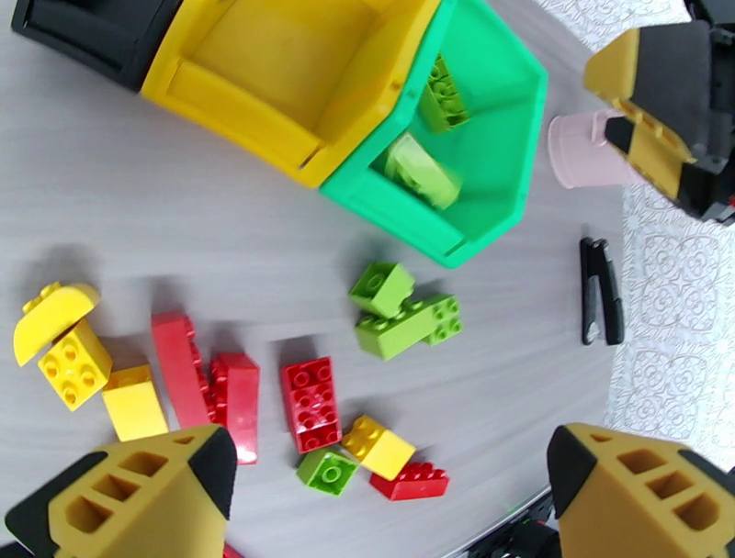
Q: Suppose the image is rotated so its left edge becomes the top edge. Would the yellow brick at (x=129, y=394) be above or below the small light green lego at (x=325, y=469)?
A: Above
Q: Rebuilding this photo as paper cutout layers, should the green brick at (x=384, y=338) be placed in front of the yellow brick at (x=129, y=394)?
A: No
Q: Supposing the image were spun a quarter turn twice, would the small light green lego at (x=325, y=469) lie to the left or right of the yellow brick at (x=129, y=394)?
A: Left
